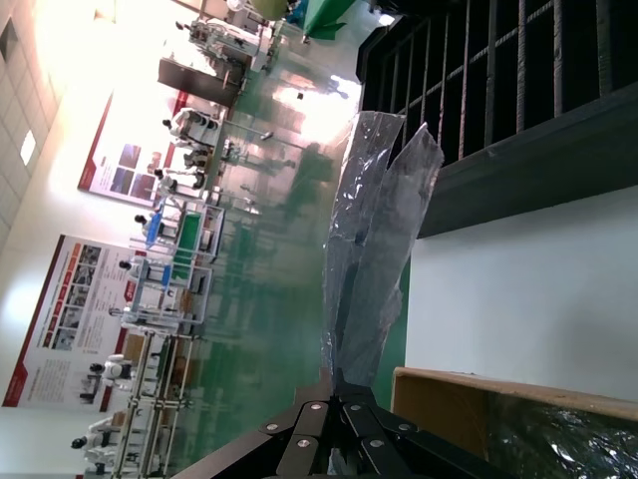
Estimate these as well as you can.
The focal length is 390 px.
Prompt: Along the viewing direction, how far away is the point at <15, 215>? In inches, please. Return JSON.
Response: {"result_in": 237.5}

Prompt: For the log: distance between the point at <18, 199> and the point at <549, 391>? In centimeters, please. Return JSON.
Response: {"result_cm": 747.6}

